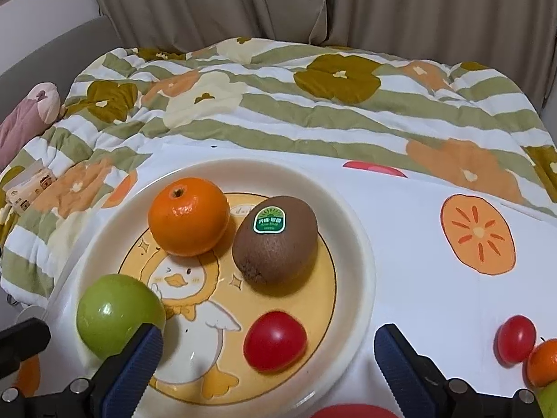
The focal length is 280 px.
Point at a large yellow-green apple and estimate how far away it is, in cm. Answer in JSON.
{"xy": [117, 304], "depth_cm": 13.1}
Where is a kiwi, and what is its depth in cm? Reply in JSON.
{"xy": [276, 240], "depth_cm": 15.2}
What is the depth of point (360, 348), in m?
0.154
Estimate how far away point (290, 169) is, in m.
0.196
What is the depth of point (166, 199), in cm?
17.2
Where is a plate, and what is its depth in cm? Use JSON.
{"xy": [205, 396], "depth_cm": 14.3}
